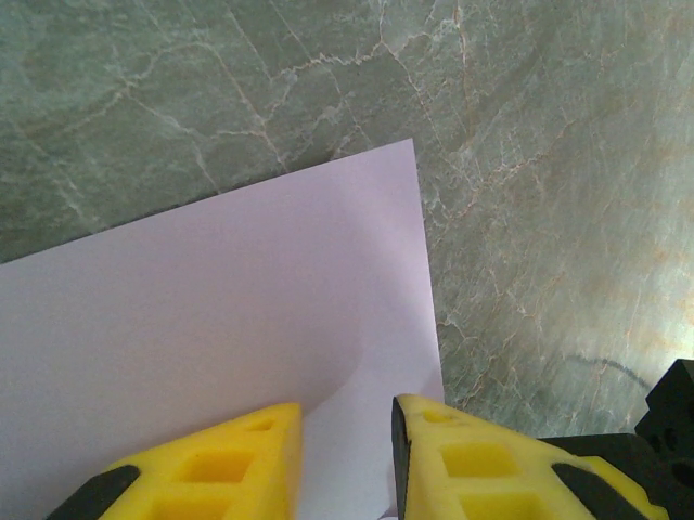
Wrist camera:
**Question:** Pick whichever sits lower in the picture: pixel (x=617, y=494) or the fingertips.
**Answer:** Pixel (x=617, y=494)

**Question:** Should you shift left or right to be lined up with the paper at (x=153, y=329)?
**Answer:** Left

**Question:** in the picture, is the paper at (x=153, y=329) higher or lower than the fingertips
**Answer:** Higher

